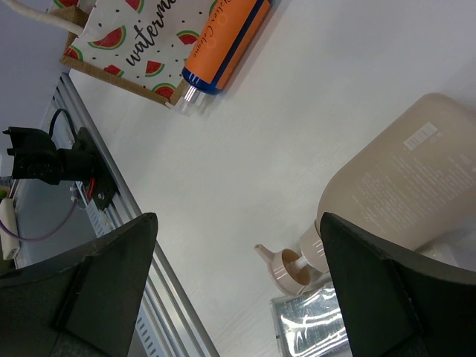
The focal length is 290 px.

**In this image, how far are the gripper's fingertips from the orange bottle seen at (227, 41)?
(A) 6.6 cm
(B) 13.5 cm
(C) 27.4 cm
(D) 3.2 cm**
(C)

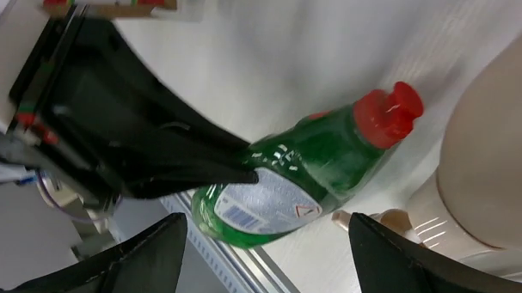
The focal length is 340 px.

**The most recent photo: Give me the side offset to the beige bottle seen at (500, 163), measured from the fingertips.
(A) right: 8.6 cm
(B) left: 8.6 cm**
(A)

